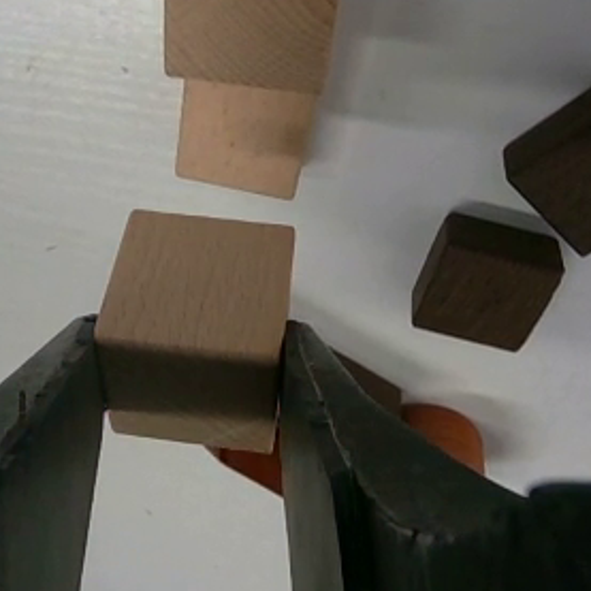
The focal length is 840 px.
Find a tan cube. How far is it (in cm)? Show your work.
Position in the image: (199, 316)
Edge pixels: (178, 441), (203, 218)
Size in pixels = sqrt((203 - 178)^2 + (441 - 218)^2) = 224 px
Real size: about 3.9 cm
Depth = focal length * real size / size in pixels = 840 * 3.9 / 224 = 14.6 cm
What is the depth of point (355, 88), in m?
0.199
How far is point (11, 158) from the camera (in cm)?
23.0
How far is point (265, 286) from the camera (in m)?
0.140
